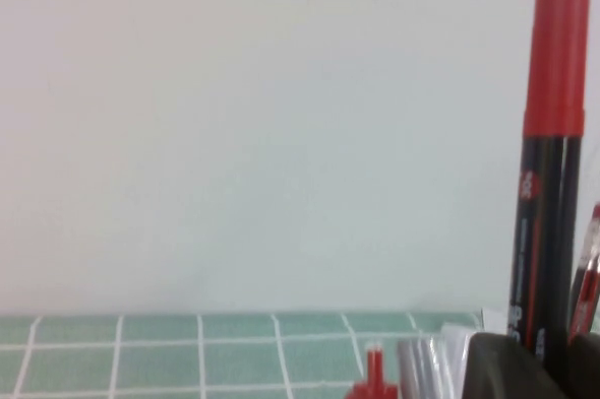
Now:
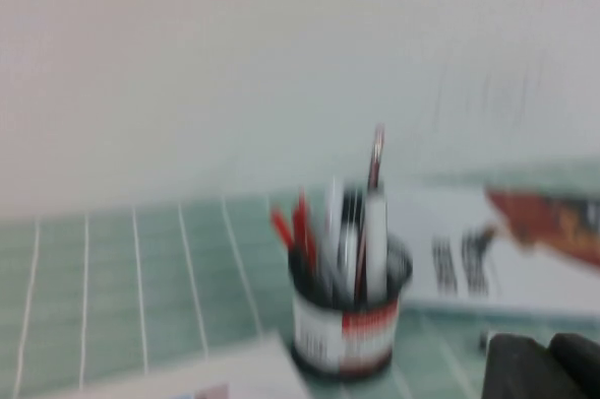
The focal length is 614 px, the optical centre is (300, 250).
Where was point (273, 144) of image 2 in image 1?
[285, 241]
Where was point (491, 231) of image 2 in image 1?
out of view
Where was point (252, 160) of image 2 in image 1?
[248, 265]
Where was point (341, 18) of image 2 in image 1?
[428, 41]
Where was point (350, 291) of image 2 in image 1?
out of view
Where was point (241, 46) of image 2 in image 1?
[252, 65]
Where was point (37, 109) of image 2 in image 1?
out of view
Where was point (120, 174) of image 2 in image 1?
[12, 263]
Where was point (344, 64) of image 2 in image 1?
[421, 121]
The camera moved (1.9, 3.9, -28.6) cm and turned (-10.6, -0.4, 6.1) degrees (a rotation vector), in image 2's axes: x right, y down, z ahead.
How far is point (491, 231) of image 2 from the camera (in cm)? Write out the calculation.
In image 1: out of view, so can't triangulate
Estimated depth ≈ 61.0 cm
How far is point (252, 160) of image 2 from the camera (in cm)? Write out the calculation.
In image 1: (248, 265)
Lens distortion: small
With the camera's turn undone = (248, 265) rotated by (10.6, 0.4, -6.1) degrees = (248, 156)
Parallax in x = 248 − 252 = -4 px, too small to triangulate
Estimated depth ≈ 68.9 cm
